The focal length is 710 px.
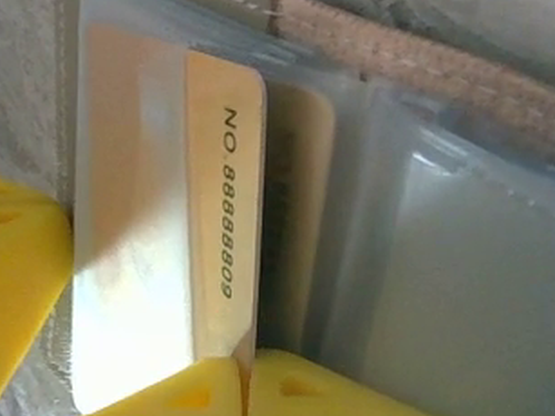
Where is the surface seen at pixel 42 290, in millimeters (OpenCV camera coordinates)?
(-47, 16, 140)

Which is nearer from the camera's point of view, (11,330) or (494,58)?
(494,58)

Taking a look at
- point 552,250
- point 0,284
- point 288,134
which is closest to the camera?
point 552,250

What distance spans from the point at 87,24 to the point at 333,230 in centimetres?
6.7

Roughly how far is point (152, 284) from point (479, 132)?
6.3 cm

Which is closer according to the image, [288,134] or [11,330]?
[288,134]

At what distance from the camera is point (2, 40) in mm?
161

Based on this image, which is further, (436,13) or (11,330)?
(11,330)

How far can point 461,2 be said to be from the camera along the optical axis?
0.081 metres

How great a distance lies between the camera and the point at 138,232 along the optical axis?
0.122 metres

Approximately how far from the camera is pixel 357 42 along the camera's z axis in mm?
92

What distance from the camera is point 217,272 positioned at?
0.102 m

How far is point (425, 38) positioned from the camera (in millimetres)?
85

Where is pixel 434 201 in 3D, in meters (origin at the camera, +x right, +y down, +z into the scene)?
(0.018, -0.001, 0.081)

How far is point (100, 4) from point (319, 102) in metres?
0.057

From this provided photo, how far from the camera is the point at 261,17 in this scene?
102 millimetres

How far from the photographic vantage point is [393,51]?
88mm

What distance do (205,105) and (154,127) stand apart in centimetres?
1.8

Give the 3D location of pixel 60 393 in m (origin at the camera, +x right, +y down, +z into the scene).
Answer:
(-0.053, 0.045, 0.177)

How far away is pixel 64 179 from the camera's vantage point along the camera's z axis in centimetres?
15.1

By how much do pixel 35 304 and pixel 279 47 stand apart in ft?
0.245

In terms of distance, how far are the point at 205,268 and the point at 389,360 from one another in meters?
0.030

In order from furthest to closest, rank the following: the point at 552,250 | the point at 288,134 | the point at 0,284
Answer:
the point at 0,284
the point at 288,134
the point at 552,250
